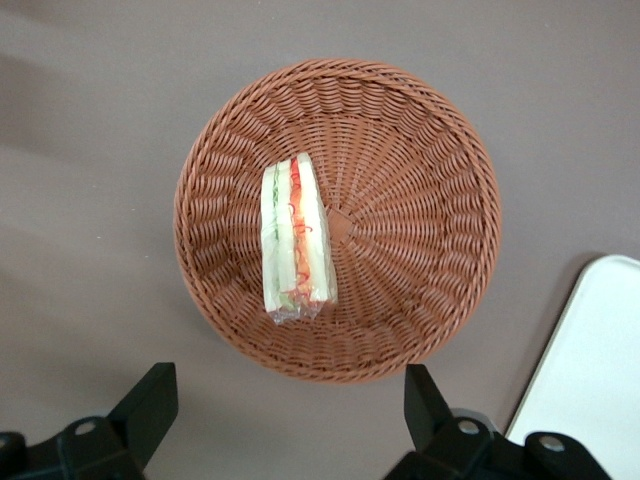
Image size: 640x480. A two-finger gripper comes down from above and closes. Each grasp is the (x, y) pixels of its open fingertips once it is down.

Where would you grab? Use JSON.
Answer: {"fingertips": [[244, 263], [346, 259]]}

